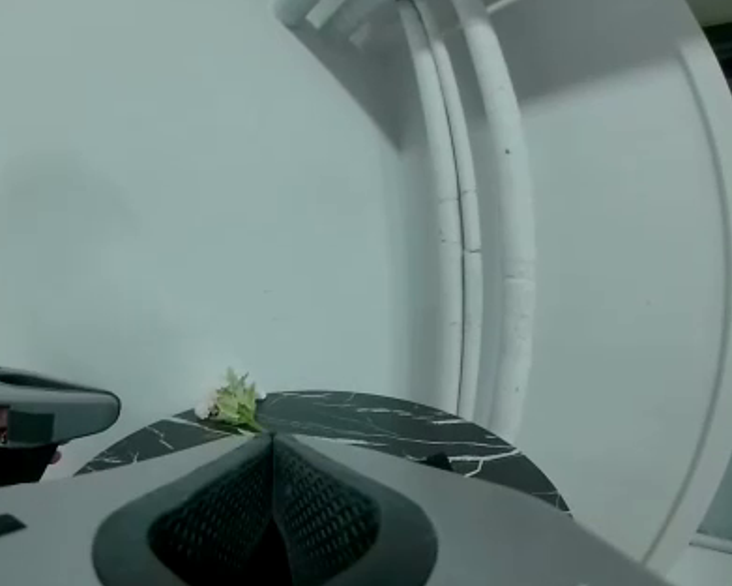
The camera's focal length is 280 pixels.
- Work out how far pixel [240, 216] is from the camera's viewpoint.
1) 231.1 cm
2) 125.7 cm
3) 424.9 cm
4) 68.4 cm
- 4
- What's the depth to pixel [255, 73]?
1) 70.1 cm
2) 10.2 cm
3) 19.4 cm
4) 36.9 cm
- 1
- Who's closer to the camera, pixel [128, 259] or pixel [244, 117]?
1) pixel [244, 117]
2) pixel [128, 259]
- 2
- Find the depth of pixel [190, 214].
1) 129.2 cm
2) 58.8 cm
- 2
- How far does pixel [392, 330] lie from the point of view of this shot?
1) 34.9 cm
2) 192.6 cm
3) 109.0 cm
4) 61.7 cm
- 3
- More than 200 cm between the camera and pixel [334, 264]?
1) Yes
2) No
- 2
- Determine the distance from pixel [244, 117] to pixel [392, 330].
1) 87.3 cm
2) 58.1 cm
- 1
